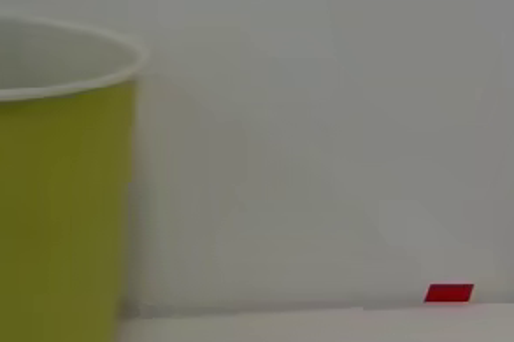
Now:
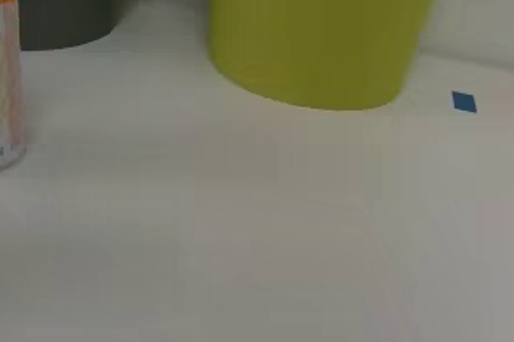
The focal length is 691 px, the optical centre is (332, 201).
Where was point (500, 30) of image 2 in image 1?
[226, 274]
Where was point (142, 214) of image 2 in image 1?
out of view
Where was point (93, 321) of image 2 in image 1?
out of view
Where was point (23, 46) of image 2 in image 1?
out of view
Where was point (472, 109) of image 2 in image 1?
out of view
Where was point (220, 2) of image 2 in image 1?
out of view
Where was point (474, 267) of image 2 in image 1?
out of view
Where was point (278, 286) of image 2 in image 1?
out of view
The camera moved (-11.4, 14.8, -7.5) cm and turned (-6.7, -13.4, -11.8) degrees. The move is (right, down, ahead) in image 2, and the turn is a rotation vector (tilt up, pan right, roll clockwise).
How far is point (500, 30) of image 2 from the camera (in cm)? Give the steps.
In image 1: (226, 274)
Lens distortion: small
With the camera's turn undone = (226, 274) rotated by (6.7, 13.4, 11.8) degrees = (383, 186)
Shift in y = 186 - 30 = 156 px
Pixels from centre = 186 - 201 = -15 px
Depth = (focal length × move down - pixels from centre × move ahead) / shift = (691 × 14.8 - (-15) × (-7.5)) / 156 = (10226.8 - 112.5) / 156 = 10114.3 / 156 = 64.8 cm
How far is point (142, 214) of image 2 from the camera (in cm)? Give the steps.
In image 1: out of view, so can't triangulate
Depth by eye ≈ 34.8 cm
